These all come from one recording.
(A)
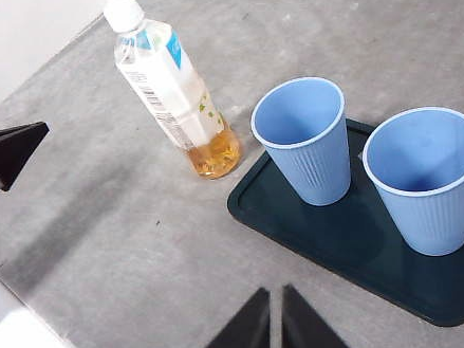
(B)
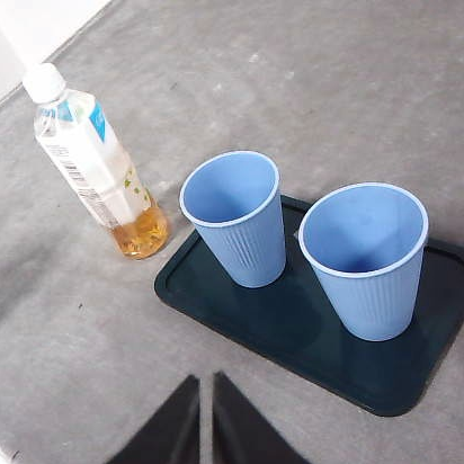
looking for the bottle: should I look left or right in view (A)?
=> left
